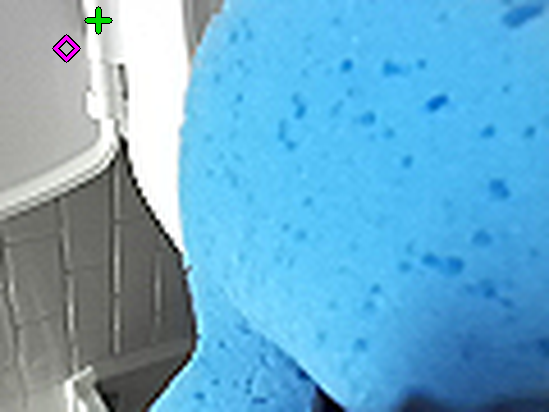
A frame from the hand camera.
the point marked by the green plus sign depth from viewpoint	27.4 centimetres
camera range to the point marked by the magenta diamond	28.6 centimetres
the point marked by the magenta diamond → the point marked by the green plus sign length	3.3 centimetres
